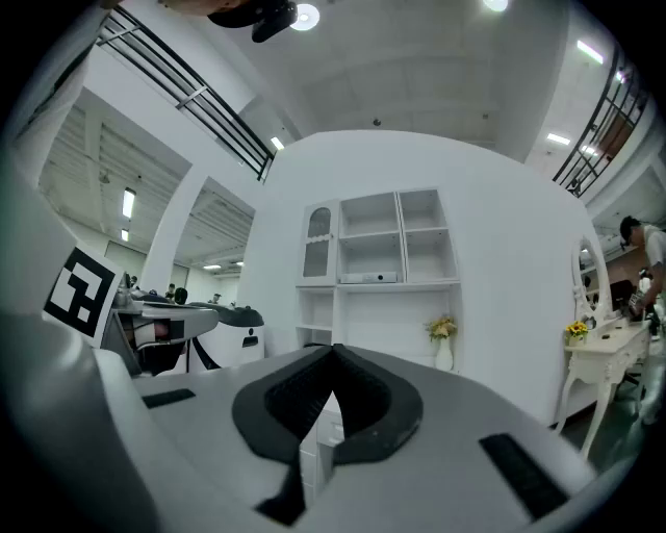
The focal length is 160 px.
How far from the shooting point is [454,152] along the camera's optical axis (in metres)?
1.13

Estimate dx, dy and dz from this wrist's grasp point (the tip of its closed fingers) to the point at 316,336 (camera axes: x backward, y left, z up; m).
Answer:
(-1.016, 0.108, -0.458)

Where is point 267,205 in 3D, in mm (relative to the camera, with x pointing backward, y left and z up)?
(-1899, 841, 826)

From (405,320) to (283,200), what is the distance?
1.79 meters

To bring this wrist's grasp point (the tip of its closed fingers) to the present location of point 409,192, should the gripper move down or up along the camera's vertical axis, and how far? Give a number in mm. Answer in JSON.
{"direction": "up", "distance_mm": 562}

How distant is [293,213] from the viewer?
1.63 metres

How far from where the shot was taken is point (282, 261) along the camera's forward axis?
1490 mm

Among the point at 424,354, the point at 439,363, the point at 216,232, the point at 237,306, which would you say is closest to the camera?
the point at 439,363

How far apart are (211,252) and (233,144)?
136.02 inches

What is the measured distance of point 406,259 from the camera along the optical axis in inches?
32.24

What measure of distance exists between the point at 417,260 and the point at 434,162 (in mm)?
1044

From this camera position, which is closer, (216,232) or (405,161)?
(405,161)

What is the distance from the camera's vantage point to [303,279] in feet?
3.34

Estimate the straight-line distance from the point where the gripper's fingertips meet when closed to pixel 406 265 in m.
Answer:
0.82

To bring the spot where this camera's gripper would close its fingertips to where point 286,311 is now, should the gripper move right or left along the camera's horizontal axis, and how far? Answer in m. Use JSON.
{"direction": "left", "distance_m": 0.385}

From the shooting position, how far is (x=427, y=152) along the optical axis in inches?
48.96

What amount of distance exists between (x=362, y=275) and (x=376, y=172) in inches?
45.12

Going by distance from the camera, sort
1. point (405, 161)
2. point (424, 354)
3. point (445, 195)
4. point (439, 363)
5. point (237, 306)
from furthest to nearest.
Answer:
point (237, 306), point (405, 161), point (445, 195), point (424, 354), point (439, 363)

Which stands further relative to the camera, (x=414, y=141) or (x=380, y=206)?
(x=414, y=141)

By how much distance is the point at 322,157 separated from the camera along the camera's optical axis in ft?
5.89

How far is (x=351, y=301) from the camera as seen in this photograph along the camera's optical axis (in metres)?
1.11

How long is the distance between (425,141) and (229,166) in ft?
7.54

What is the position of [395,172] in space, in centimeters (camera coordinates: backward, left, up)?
(-130.5, -60.7, 91.9)

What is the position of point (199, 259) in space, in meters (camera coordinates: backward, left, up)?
(-4.618, 4.716, 0.318)

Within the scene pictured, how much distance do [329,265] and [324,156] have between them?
164.7 cm

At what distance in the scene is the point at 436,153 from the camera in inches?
47.32

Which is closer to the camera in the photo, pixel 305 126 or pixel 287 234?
pixel 287 234
